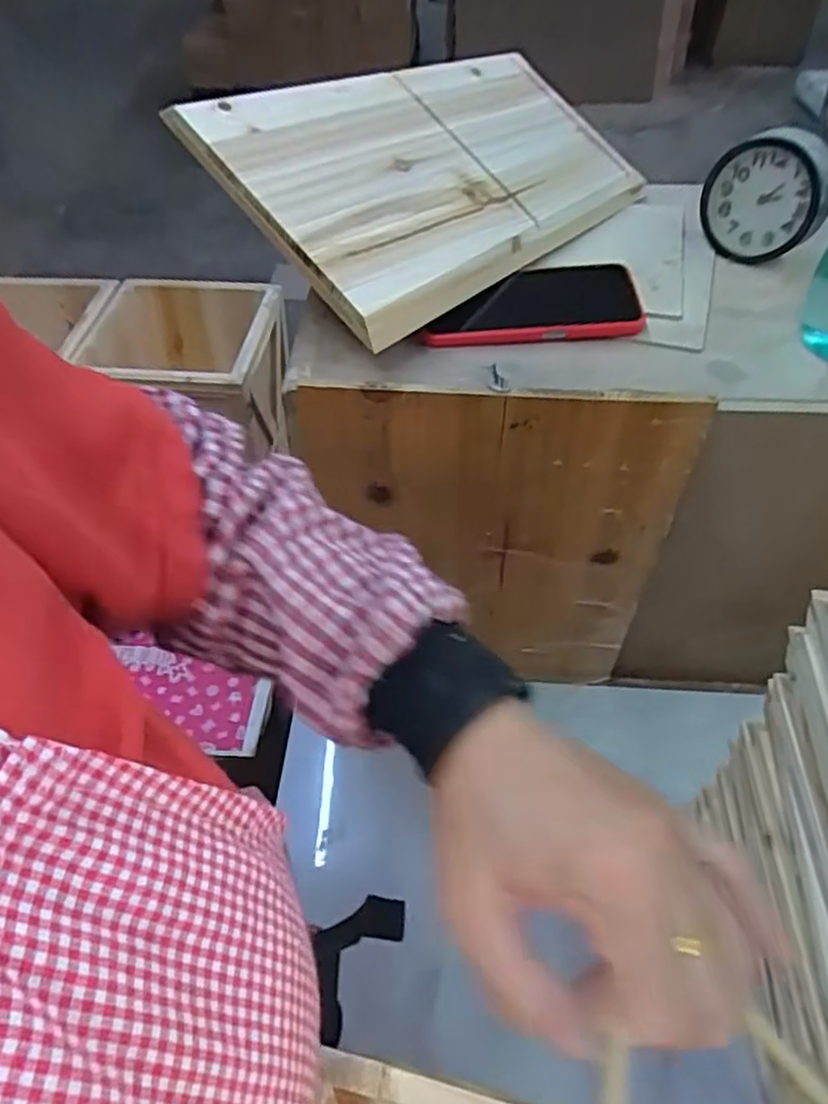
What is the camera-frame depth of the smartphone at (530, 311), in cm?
53.9
